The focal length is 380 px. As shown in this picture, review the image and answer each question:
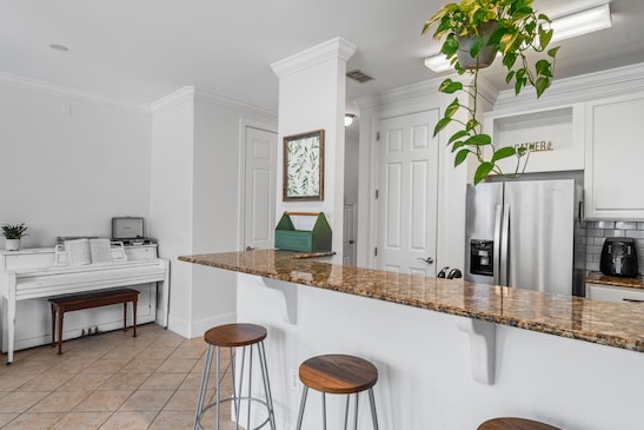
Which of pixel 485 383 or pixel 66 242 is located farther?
pixel 66 242

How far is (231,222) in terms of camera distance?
417 centimetres

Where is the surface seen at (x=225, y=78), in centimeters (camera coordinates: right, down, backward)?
(-89, -126, -348)

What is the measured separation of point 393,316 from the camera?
161 centimetres

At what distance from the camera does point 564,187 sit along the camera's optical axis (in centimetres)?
272

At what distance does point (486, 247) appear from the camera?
9.82 ft

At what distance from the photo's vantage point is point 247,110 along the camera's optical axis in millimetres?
4280

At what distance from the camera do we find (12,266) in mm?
3385

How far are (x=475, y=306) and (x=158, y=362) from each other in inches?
119

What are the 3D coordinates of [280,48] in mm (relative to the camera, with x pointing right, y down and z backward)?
(-304, -1226, -2780)

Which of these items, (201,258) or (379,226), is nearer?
(201,258)

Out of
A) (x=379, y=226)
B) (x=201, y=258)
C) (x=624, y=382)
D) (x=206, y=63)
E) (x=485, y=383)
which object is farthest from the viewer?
(x=379, y=226)

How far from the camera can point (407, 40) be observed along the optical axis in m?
2.63

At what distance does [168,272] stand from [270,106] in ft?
7.16

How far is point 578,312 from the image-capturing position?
105 cm

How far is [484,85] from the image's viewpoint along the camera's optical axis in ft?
11.0

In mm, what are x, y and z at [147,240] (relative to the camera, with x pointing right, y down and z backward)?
(-1950, 290, -4231)

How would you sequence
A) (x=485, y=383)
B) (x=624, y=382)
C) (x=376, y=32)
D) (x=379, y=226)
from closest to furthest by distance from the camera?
1. (x=624, y=382)
2. (x=485, y=383)
3. (x=376, y=32)
4. (x=379, y=226)

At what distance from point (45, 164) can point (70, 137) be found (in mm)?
366

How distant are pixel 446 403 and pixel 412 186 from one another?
240 centimetres

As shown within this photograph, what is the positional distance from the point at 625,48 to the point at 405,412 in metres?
2.91

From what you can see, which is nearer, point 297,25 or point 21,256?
point 297,25

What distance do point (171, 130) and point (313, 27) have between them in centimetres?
237
